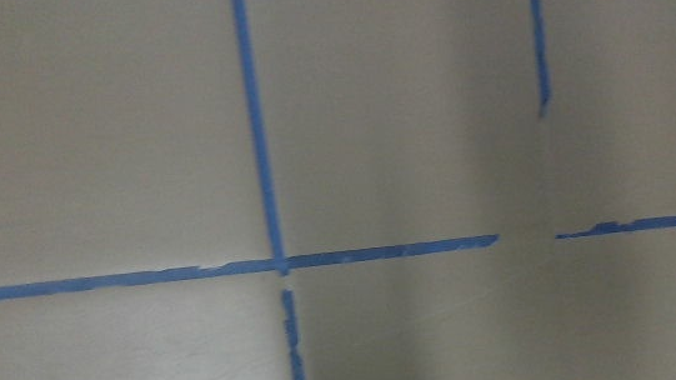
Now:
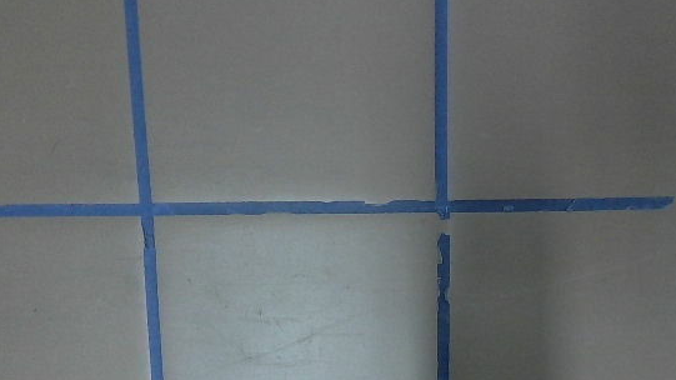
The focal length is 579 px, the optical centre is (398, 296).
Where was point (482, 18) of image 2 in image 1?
[297, 80]
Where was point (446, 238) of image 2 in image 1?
[289, 294]
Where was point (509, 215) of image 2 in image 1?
[348, 265]
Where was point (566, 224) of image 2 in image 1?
[404, 268]
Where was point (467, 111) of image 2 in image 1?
[294, 170]
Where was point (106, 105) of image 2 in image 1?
out of view
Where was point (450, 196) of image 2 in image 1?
[286, 253]
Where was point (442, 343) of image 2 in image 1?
out of view
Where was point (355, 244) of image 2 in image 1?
[197, 310]
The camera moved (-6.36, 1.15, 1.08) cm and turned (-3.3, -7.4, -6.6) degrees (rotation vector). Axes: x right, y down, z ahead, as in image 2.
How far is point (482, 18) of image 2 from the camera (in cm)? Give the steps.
Match in image 1: (297, 80)
Lens distortion: small
With the camera's turn undone = (297, 80) rotated by (3.3, 7.4, 6.6) degrees = (399, 38)
Parallax in x = 399 - 482 = -83 px
Pixels from centre = 399 - 398 = 1 px
Depth = (focal length · move right - pixels from centre · move ahead) / parallax = (579 · (-6.36) - 1 · 1.08) / (-83) = (-3682.44 - 1.08) / (-83) = -3683.52 / (-83) = 44.4 cm
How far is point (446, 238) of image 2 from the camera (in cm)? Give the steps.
Match in image 1: (289, 294)
Lens distortion: small
With the camera's turn undone = (289, 294) rotated by (3.3, 7.4, 6.6) degrees = (368, 253)
Parallax in x = 368 - 446 = -78 px
Pixels from centre = 368 - 398 = -30 px
Depth = (focal length · move right - pixels from centre · move ahead) / parallax = (579 · (-6.36) - (-30) · 1.08) / (-78) = (-3682.44 - (-32.4)) / (-78) = -3650.04 / (-78) = 46.8 cm
